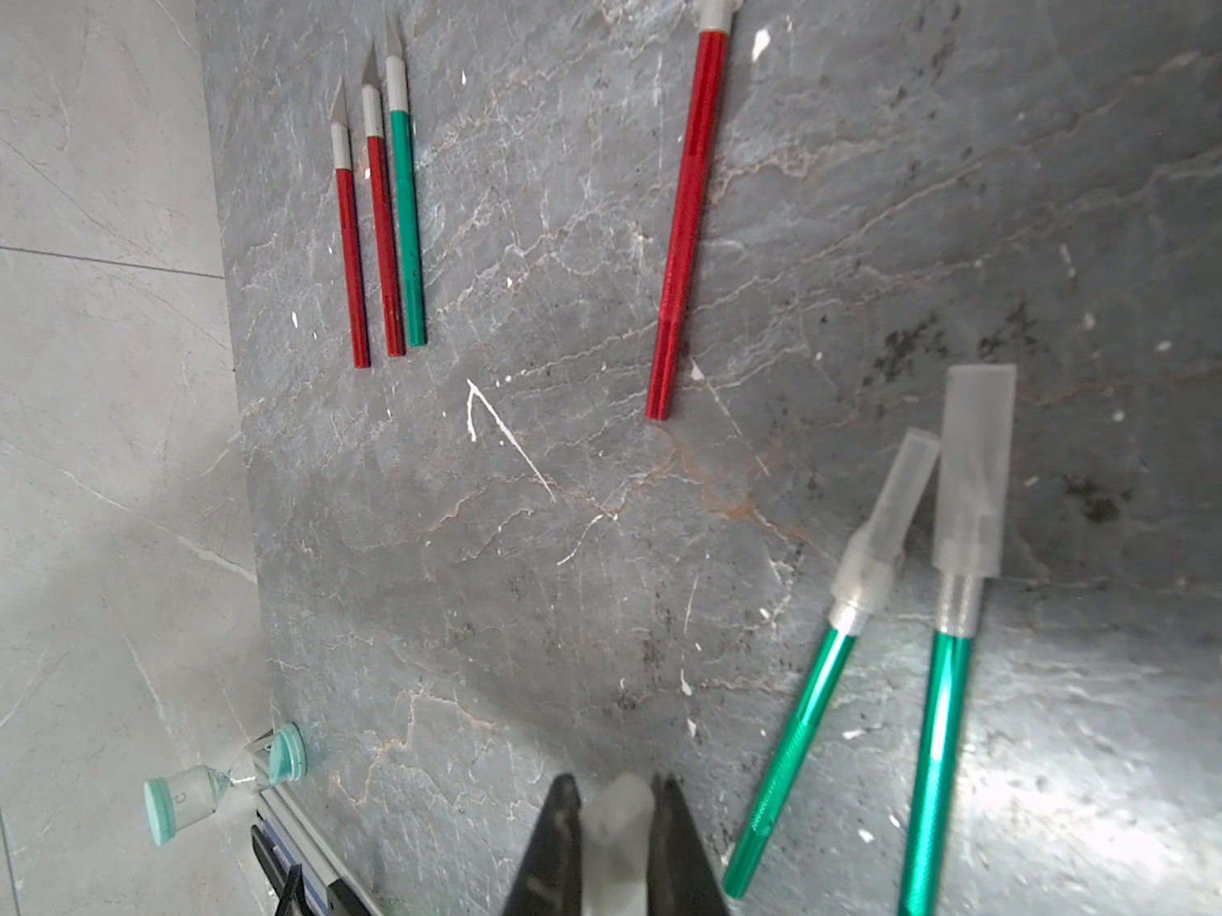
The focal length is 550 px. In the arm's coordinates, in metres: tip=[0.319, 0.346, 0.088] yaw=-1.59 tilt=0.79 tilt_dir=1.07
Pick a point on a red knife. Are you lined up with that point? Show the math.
Red knife: at (684, 221)
Going straight down, the gripper lands at: (804, 662)
Offset right in the picture: about -0.035 m
Offset up in the picture: about 0.112 m
Picture right, in the arm's axes = (cos(yaw), sin(yaw)) = (cos(-1.59), sin(-1.59)) = (-0.019, -1.000)
Picture up, in the arm's axes = (-sin(yaw), cos(yaw)) = (1.000, -0.019)
Move = offset right * picture right + offset up * picture up = -0.035 * (-0.019, -1.000) + 0.112 * (1.000, -0.019) = (0.113, 0.033) m
Goal = tip + move = (0.319, 0.346) + (0.113, 0.033) = (0.432, 0.379) m
Length of the move = sqrt(0.113^2 + 0.033^2) = 0.118 m
Lined up (within 0.02 m)? 0.118 >= 0.02, so no
